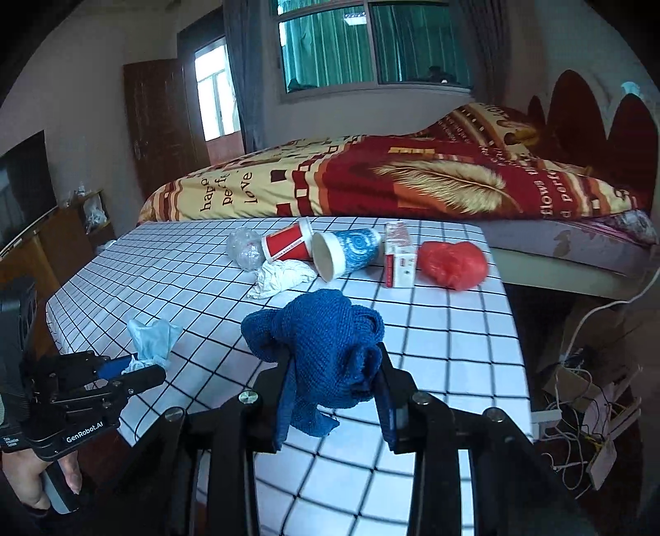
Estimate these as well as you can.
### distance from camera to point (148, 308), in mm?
It's 350 millimeters away.

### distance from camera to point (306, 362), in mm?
It's 98 millimeters away.

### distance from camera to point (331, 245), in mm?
It's 313 millimeters away.

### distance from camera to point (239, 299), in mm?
It's 345 millimeters away.

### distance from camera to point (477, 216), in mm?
It's 468 millimeters away.

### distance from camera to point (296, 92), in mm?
It's 1678 millimeters away.

